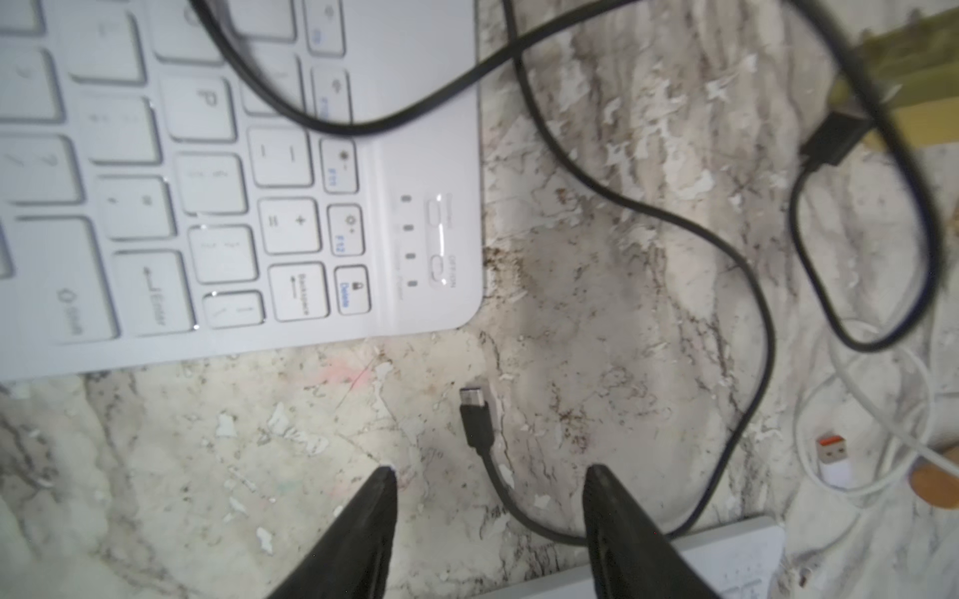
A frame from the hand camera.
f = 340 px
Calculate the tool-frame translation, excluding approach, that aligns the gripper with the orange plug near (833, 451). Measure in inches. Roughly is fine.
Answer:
8 to the right and 3 down
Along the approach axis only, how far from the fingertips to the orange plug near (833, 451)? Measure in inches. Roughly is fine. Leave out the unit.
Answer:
3
